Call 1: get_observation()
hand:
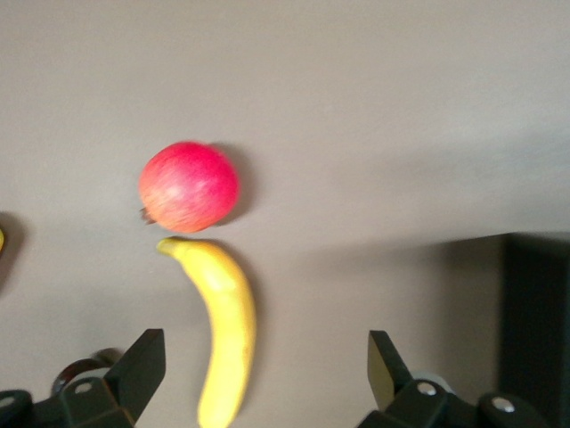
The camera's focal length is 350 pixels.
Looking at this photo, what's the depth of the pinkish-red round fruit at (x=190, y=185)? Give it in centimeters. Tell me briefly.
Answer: The pinkish-red round fruit at (x=190, y=185) sits about 26.1cm away.
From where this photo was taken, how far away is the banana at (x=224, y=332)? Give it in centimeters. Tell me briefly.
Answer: Roughly 30.5cm from the viewpoint.
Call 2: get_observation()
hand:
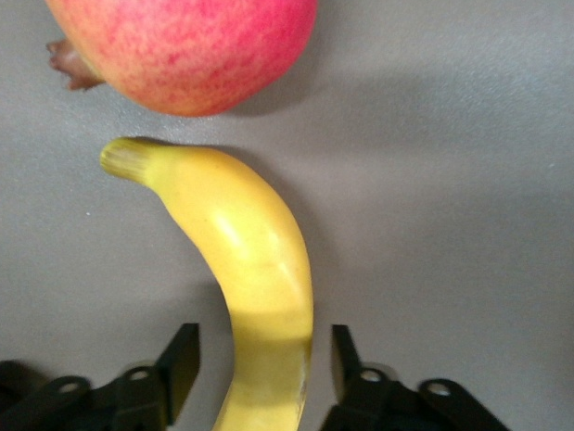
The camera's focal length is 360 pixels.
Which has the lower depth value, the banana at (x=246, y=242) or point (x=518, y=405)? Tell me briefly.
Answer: The closer one is the banana at (x=246, y=242).
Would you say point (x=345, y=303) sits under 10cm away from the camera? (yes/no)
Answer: no
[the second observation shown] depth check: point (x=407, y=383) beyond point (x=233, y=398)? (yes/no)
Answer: yes
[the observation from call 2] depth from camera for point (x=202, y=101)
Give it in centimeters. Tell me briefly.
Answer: Roughly 10.7cm from the viewpoint.
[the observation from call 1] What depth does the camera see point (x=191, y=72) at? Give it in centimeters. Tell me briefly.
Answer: It's about 32.2cm away.
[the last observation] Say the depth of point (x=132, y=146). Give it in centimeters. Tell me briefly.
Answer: The depth is 14.7cm.
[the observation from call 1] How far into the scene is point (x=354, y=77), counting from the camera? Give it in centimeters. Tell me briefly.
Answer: 30.5cm.
